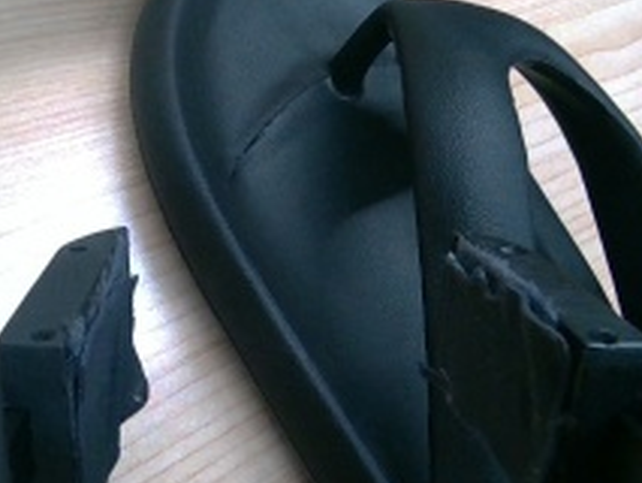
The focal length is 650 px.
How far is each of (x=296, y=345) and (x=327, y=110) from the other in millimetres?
77

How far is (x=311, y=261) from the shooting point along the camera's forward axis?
172 millimetres

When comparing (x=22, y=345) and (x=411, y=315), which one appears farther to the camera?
(x=411, y=315)

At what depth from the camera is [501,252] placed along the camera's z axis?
102mm

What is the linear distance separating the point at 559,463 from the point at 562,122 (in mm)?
129

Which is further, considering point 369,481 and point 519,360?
point 369,481

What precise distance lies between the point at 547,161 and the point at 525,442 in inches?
7.34

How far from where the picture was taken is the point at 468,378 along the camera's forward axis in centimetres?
10.1

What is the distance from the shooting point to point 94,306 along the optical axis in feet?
0.26

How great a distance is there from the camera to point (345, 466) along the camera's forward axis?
0.15 meters

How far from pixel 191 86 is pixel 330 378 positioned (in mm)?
84

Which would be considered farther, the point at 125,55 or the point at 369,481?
the point at 125,55

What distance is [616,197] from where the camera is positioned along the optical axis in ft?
0.62

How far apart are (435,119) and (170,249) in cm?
7.3

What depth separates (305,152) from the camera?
18.6 cm

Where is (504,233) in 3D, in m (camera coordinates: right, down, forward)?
(0.038, -0.001, 0.146)

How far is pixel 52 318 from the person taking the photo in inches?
2.88

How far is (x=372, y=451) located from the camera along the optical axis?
147 mm

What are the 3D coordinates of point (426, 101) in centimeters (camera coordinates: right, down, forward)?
(2.3, -3.2, 15.5)

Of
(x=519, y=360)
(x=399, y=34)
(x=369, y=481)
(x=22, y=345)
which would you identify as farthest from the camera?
(x=399, y=34)

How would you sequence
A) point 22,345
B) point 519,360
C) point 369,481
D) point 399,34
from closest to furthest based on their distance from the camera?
point 22,345 < point 519,360 < point 369,481 < point 399,34

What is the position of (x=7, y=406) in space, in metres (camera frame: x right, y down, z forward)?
(-0.035, 0.018, 0.068)

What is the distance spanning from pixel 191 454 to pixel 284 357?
0.03 m
